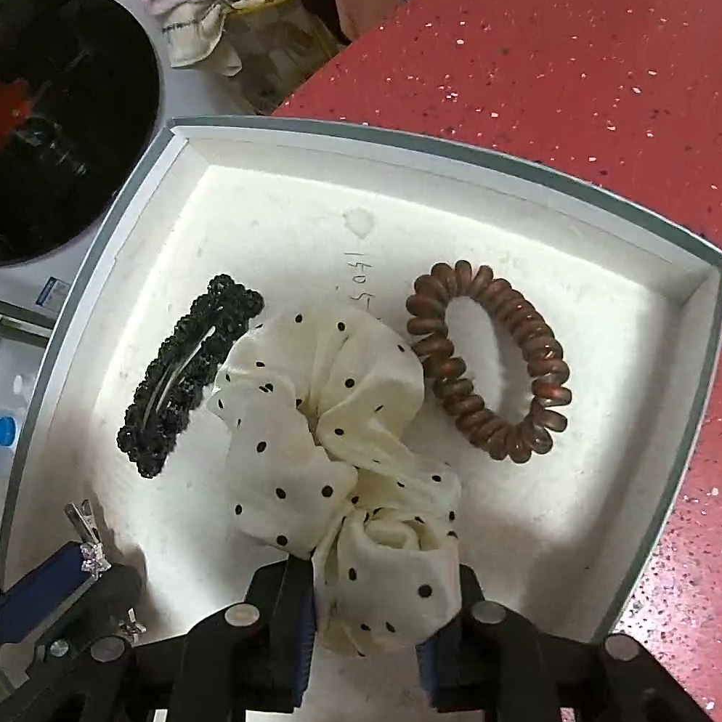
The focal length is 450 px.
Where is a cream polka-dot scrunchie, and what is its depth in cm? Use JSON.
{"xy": [341, 446], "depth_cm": 10.6}
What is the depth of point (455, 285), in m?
0.123
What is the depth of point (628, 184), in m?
0.128
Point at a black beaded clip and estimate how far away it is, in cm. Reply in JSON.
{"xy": [189, 373], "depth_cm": 15.6}
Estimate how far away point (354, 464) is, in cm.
10.5
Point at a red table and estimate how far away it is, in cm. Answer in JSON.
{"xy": [661, 104], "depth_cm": 12.4}
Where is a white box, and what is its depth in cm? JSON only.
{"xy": [697, 388], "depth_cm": 9.0}
